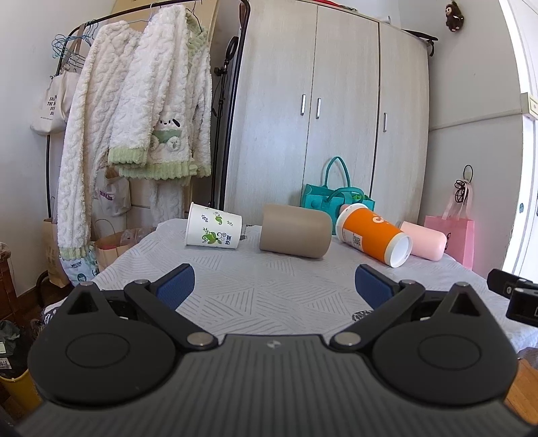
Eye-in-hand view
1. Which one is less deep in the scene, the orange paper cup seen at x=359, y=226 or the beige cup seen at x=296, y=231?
beige cup
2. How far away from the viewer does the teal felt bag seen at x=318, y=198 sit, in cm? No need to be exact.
93
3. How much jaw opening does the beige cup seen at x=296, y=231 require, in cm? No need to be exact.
7
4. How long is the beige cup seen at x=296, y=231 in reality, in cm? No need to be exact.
10
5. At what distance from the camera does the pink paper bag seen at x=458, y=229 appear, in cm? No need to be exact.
82
